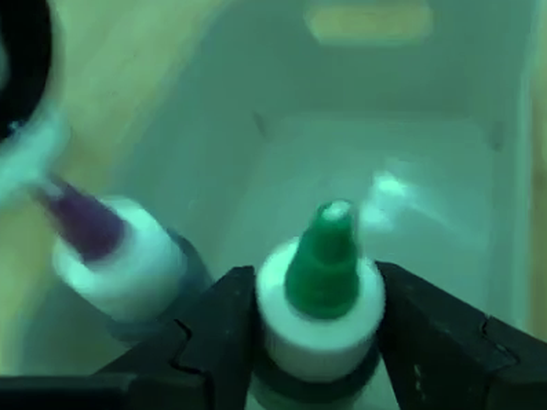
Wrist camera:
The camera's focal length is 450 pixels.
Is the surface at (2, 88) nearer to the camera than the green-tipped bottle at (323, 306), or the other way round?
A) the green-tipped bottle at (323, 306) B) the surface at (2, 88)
A
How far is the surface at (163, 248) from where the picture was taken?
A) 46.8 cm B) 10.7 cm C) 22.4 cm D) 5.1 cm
B
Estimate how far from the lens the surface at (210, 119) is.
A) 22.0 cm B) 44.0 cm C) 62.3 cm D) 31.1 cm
A
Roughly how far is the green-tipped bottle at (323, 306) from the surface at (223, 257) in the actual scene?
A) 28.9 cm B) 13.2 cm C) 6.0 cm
B
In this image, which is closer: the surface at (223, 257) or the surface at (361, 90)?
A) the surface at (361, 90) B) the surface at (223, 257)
B
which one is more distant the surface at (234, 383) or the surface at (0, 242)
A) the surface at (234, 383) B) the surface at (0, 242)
B
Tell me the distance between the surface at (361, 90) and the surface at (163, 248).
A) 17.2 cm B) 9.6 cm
A
